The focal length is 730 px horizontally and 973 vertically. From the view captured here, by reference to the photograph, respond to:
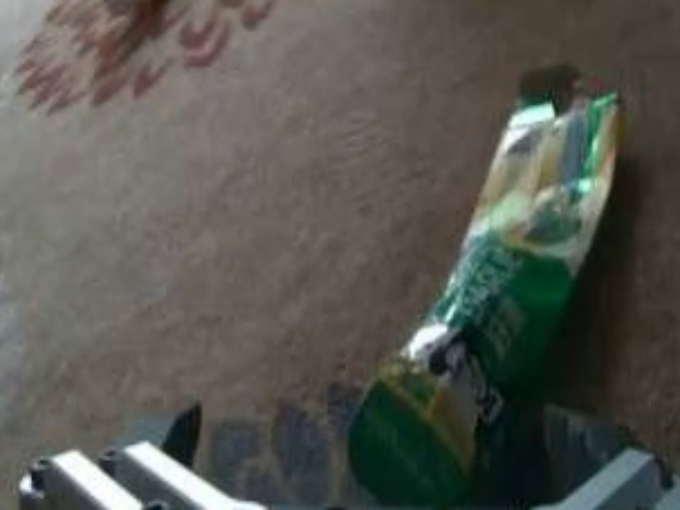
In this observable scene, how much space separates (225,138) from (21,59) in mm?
473

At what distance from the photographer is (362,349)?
0.390 meters

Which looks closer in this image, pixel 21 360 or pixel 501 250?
pixel 501 250

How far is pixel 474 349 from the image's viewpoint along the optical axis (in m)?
0.309

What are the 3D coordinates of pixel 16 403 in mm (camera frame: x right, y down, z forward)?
(-215, 73, 487)

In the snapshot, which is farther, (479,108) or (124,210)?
(124,210)

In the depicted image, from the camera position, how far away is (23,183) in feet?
2.267

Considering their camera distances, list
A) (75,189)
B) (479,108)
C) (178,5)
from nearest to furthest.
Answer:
(479,108), (75,189), (178,5)

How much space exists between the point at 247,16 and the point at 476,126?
323 millimetres

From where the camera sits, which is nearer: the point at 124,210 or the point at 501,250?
the point at 501,250

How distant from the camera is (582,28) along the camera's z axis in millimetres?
477

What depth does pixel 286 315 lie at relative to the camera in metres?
0.430

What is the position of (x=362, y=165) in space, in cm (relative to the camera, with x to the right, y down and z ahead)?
(1.4, -4.6, 48.6)

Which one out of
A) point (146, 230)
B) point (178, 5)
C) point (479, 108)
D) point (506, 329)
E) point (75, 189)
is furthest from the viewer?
point (178, 5)

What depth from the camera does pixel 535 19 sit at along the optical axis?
0.504 meters

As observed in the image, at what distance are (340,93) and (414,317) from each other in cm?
20.8

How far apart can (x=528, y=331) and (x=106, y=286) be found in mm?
324

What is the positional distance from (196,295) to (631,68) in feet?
0.955

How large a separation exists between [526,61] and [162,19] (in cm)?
46.1

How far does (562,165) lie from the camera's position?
0.374 m

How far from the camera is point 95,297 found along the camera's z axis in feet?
1.719

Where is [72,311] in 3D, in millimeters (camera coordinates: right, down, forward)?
(-193, 29, 526)

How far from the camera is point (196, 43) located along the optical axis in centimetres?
71.5
